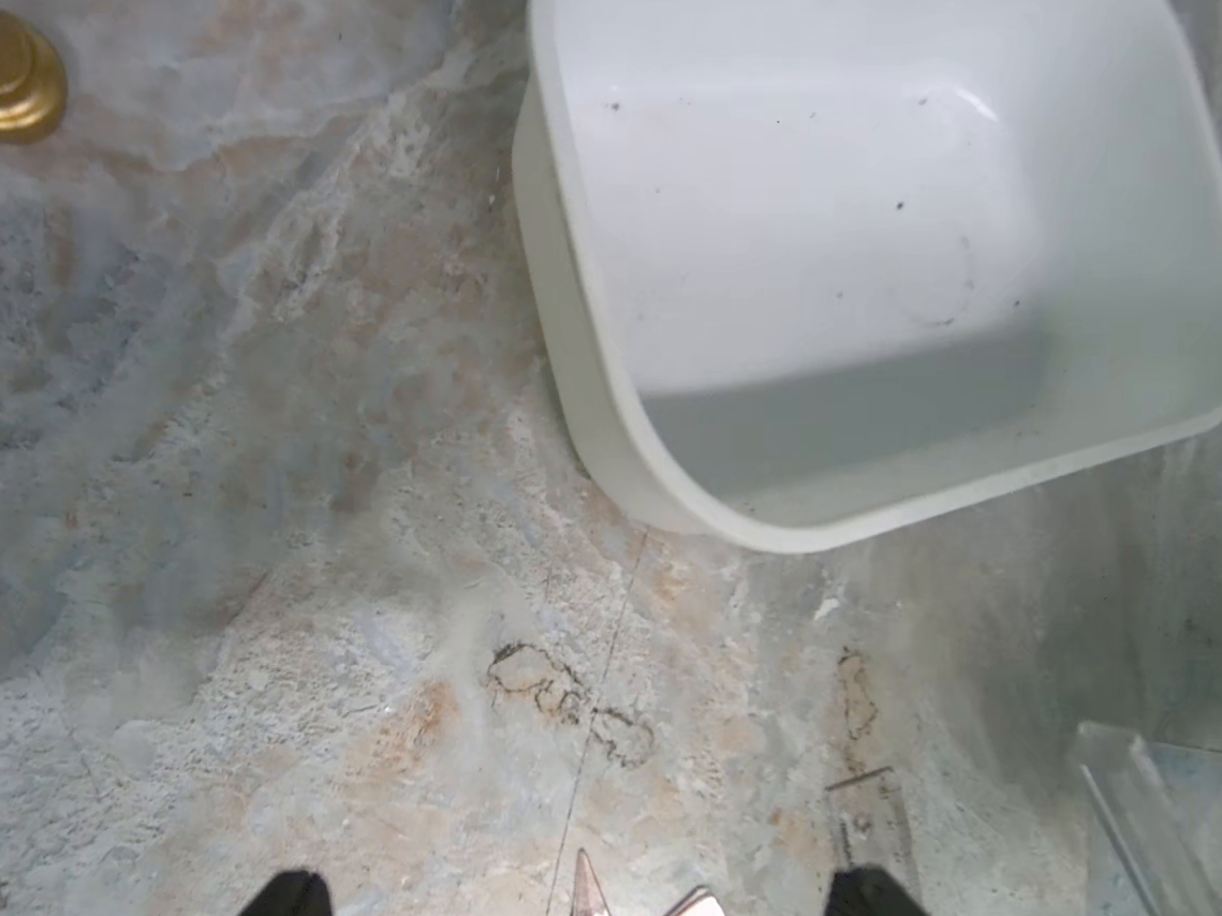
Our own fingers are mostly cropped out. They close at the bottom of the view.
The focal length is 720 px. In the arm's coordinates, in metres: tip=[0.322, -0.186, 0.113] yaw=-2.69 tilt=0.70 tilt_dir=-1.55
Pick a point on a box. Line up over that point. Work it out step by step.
Box: pixel (847, 443)
Spot straight below the gripper: (445, 756)
Offset right in the image ≈ 0.141 m
Offset up in the image ≈ 0.093 m
Image right, in the arm's axes = (cos(yaw), sin(yaw)) = (cos(-2.69), sin(-2.69)) = (-0.900, -0.436)
Image up, in the arm's axes = (-sin(yaw), cos(yaw)) = (0.436, -0.900)
Move = offset right × image right + offset up × image up = 0.141 × (-0.900, -0.436) + 0.093 × (0.436, -0.900) = (-0.086, -0.145) m
Goal = tip + move = (0.322, -0.186) + (-0.086, -0.145) = (0.236, -0.331) m
Distance to move = √((-0.086)² + (-0.145)²) = 0.169 m
Lined up already (within 0.02 m)? 0.169 ≥ 0.02, so no
